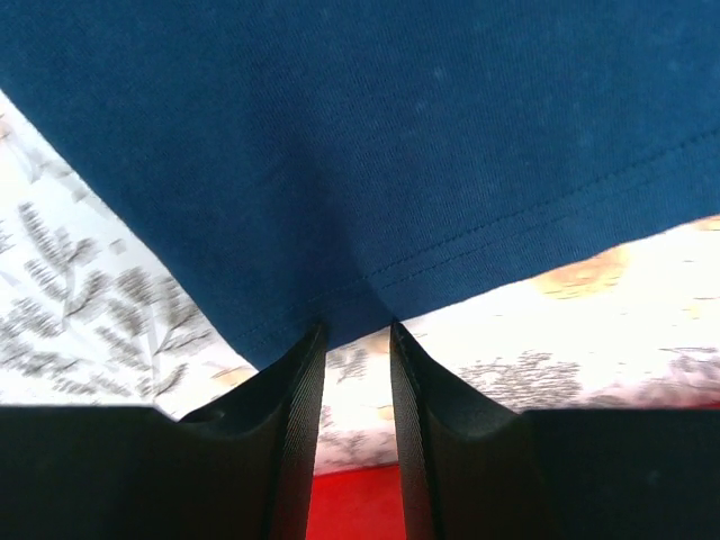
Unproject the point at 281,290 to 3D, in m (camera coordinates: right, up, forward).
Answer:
(-0.024, -0.005, 0.135)

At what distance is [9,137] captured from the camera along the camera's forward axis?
103mm

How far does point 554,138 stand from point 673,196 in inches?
1.46

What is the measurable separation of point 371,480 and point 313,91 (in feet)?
0.64

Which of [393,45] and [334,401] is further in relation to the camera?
[334,401]

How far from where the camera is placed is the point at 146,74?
0.09 meters

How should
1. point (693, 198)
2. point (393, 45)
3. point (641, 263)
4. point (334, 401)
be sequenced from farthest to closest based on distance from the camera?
point (334, 401) > point (641, 263) > point (693, 198) > point (393, 45)

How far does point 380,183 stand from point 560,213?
0.155 feet

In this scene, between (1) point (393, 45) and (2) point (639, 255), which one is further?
(2) point (639, 255)

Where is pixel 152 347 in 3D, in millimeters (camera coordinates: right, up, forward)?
(-75, -26, 158)

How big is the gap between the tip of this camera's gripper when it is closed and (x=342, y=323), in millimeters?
7

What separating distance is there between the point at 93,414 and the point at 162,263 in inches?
4.14

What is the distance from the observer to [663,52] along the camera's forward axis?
89 mm

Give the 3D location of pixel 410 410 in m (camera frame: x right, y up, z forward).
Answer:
(0.010, -0.027, 0.087)

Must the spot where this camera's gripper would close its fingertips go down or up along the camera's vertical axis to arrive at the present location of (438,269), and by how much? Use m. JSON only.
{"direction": "up", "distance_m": 0.021}

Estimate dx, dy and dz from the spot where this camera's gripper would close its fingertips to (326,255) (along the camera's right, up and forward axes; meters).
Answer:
(-0.008, 0.025, -0.023)

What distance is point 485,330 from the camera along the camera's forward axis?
6.03 inches

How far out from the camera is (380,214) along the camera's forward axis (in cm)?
11.6

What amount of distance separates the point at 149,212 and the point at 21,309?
2.69 inches

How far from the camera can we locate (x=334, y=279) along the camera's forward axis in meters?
0.13

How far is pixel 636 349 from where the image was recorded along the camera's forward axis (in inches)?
6.36

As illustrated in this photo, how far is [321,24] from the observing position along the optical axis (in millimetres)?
86

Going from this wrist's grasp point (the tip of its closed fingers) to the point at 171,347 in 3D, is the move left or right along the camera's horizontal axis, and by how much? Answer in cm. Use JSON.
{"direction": "left", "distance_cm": 6.6}

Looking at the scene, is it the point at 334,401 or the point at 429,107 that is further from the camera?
the point at 334,401

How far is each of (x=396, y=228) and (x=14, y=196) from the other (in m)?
0.10

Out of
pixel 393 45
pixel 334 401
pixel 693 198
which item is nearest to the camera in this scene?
pixel 393 45

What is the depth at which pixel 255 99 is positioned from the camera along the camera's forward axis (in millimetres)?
96
